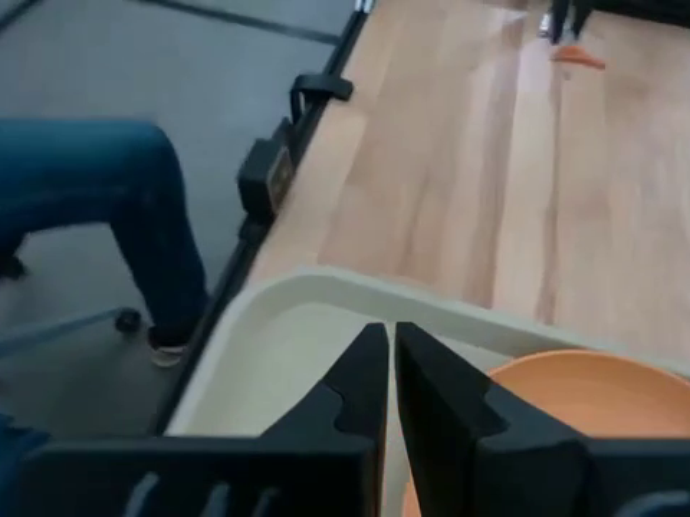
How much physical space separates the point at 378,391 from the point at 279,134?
13.55 inches

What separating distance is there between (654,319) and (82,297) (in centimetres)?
131.6

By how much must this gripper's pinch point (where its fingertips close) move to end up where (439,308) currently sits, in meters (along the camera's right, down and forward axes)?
(0.057, 0.016, 0.220)

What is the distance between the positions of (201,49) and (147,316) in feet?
3.879

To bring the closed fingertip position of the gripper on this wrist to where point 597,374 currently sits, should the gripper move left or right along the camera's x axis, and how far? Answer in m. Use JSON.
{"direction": "right", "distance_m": 0.160}

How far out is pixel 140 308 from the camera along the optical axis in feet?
4.102

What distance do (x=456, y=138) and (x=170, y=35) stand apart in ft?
6.127

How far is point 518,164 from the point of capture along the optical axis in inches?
17.13

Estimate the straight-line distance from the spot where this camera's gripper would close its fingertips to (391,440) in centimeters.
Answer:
21.5

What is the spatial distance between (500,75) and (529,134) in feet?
0.298

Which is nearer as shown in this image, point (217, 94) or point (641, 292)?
point (641, 292)

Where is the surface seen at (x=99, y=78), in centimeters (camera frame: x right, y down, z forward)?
(-93.1, -68.5, 175.3)

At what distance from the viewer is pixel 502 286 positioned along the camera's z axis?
36.4cm

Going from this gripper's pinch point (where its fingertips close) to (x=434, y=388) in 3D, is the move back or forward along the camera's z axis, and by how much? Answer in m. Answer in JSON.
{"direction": "back", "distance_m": 0.037}

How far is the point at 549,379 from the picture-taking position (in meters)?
0.313

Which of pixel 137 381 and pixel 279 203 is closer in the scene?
pixel 279 203

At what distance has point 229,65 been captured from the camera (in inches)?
71.69

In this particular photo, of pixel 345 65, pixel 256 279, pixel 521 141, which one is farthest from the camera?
pixel 345 65

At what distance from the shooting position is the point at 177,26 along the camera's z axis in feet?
6.384

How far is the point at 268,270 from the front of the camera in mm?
362

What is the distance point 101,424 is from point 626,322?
1.123m

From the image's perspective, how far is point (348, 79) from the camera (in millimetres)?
490

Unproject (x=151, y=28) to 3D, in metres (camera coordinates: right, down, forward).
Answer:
(-0.809, -0.964, 1.933)

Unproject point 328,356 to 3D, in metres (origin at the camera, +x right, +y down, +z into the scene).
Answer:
(-0.012, 0.069, 0.325)

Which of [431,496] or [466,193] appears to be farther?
[466,193]

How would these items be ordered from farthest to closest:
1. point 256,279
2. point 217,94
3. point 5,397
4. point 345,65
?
point 217,94 > point 5,397 > point 345,65 > point 256,279

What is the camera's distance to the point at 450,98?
481mm
